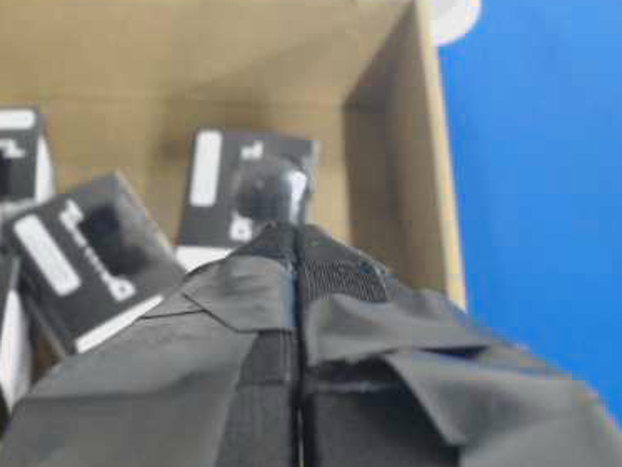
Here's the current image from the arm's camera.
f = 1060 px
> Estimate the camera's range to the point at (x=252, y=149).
Approx. 40.0 centimetres
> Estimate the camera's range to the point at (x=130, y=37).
Approx. 43.6 centimetres
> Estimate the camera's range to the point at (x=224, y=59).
Approx. 44.6 centimetres
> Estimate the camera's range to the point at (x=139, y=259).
Approx. 35.3 centimetres
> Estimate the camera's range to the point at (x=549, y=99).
Approx. 48.7 centimetres
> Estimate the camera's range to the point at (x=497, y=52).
Approx. 50.3 centimetres
